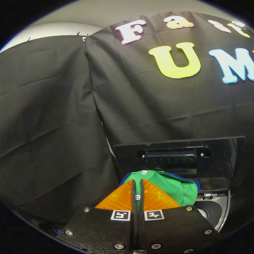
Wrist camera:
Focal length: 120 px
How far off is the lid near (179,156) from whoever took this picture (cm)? Looks like 24.0 cm.
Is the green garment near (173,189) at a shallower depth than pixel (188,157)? Yes
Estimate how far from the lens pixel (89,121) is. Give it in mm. 734 mm or so.
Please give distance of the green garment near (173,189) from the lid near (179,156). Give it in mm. Roughly 133 mm.
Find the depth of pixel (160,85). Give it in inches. Approximately 26.2 in.
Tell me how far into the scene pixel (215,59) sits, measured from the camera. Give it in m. It's about 0.449 m away.
